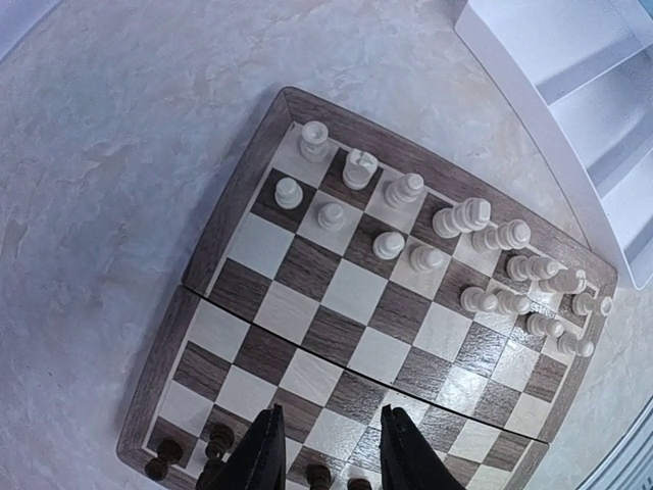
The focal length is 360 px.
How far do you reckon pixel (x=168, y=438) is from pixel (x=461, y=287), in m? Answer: approx 0.21 m
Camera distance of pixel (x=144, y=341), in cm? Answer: 23 cm or so.
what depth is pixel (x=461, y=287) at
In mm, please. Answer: Approximately 212 mm.
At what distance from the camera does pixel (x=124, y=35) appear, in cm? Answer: Depth: 24 cm.
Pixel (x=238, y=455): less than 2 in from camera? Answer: No
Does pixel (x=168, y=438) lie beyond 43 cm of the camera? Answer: No
